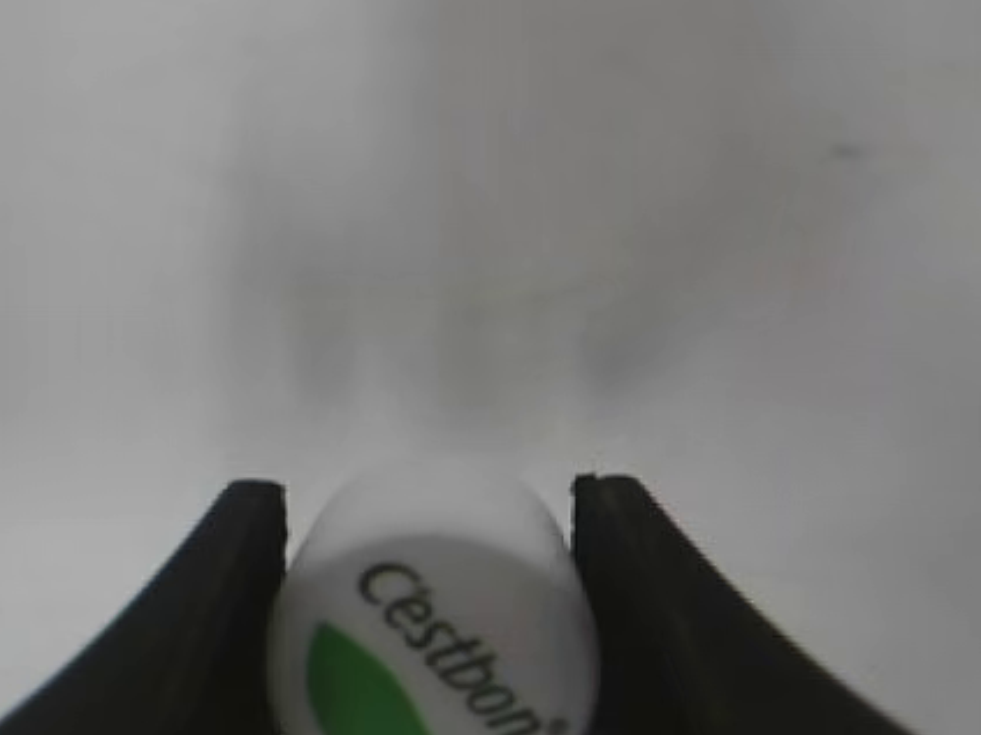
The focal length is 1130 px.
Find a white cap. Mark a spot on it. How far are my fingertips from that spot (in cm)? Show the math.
Where the fingertips would meet: at (432, 564), depth ≈ 12.1 cm
White cap: at (430, 636), depth ≈ 9.5 cm
Ahead = object depth - fingertip depth = 9.5 - 12.1 = -2.6 cm
Right of the fingertips ≈ 0.0 cm
Down from the fingertips ≈ 0.0 cm
Straight-line distance = √(ahead² + right² + down²) = √((-2.6)² + 0.0² + 0.0²) = 2.6 cm
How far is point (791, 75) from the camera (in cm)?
11.5
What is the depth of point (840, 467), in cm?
12.3
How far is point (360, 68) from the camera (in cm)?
11.7
